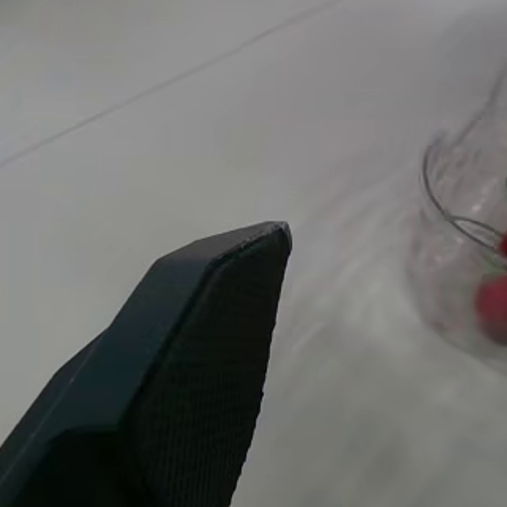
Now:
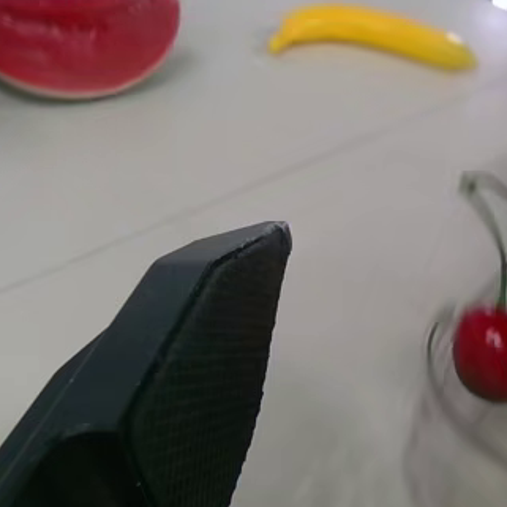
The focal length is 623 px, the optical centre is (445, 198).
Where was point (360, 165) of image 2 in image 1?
[340, 22]
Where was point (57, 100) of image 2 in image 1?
out of view
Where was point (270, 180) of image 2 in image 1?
[254, 41]
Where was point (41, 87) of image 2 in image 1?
out of view
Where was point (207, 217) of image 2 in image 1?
[199, 78]
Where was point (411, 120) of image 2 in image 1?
out of view
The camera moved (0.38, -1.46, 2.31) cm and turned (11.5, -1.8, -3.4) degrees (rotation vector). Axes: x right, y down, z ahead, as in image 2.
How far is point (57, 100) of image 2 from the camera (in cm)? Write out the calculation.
Same point in image 1: out of view, so can't triangulate
Estimated depth ≈ 40.4 cm
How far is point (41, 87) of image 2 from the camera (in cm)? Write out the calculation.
Same point in image 1: out of view, so can't triangulate
Estimated depth ≈ 39.1 cm
